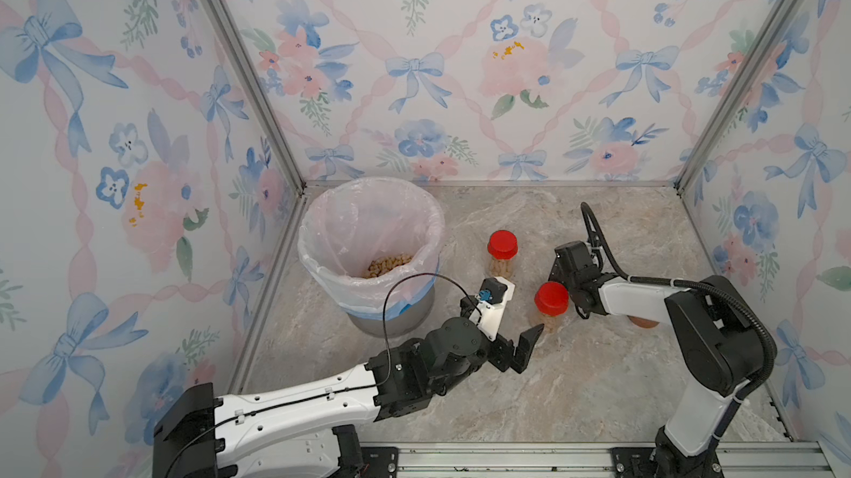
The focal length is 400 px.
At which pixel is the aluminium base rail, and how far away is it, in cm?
(450, 471), 77.0 cm
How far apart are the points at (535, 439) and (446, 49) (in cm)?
87.4
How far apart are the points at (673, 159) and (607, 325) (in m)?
0.583
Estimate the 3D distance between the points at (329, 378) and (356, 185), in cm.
44.0
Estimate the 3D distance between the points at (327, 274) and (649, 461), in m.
0.693
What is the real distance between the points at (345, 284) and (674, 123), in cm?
96.3
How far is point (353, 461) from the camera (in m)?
0.651
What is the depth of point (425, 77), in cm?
100.5
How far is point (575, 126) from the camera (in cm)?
111.6
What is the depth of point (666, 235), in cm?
111.2
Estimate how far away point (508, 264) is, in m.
1.010
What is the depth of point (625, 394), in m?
0.851
